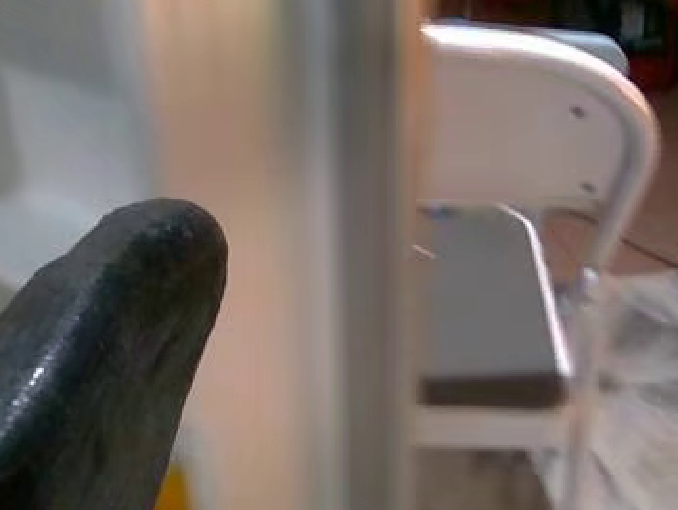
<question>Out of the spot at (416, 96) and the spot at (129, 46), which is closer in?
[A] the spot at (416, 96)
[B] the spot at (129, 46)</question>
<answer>[B]</answer>
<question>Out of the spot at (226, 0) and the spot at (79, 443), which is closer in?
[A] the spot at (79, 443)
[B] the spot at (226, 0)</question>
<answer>[A]</answer>
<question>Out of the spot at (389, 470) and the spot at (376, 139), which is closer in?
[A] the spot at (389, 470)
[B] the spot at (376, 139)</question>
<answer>[B]</answer>
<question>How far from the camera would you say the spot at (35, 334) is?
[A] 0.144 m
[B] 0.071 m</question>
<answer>[B]</answer>
